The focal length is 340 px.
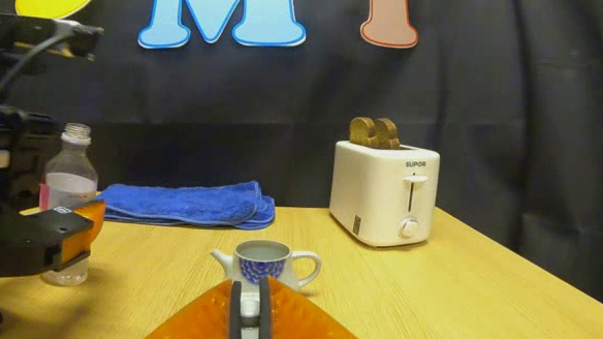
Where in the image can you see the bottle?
[69, 193]

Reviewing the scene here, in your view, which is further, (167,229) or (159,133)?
(159,133)

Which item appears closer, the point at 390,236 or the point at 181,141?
the point at 390,236

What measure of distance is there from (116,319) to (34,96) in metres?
0.654

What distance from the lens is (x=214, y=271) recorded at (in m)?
0.394

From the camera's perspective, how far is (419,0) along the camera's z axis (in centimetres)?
66.9

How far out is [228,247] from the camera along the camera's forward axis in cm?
47.5

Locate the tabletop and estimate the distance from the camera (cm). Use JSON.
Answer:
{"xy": [462, 317], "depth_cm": 28.9}

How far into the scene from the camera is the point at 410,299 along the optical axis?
340mm

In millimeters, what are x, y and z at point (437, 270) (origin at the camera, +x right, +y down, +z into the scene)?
(191, 159, 411)

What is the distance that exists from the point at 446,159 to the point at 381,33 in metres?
0.359

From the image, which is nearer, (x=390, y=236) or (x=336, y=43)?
(x=390, y=236)

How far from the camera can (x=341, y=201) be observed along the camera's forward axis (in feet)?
1.960

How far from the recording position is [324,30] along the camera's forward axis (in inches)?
25.38

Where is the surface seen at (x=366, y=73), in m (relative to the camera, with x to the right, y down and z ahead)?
(0.145, -0.229, 0.679)

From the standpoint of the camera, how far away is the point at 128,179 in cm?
65.6

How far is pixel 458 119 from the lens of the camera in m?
0.717

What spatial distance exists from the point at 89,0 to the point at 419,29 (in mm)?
770

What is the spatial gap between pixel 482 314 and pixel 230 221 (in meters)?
0.422
